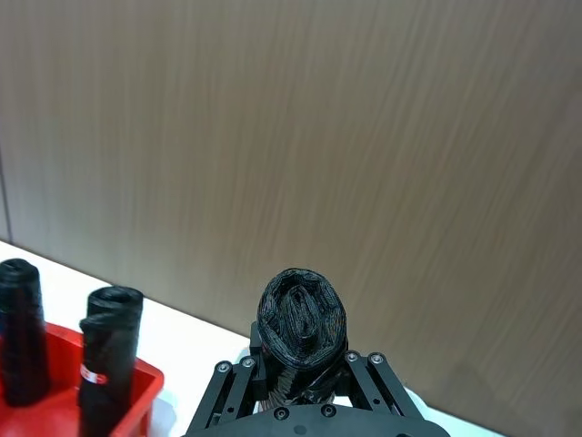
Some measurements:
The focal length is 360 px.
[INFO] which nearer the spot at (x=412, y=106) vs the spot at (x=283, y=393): spot at (x=283, y=393)
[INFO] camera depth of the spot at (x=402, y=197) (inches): 15.2
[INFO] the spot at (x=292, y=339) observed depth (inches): 5.1
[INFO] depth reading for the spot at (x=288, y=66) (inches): 14.6
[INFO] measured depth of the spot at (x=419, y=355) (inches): 17.9
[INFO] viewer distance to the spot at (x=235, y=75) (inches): 15.3
